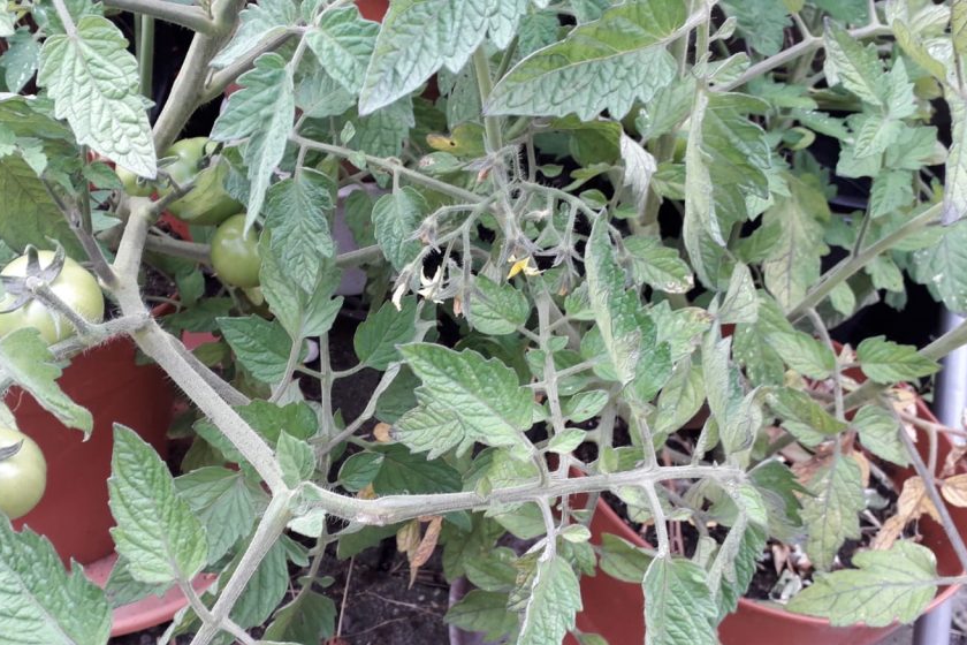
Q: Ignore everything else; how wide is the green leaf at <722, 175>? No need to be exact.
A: 4 cm.
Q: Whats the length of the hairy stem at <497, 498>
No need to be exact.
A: 17 cm.
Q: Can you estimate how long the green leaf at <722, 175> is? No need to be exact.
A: 8 cm.
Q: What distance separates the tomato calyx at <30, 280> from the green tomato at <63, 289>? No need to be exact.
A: 9 cm.
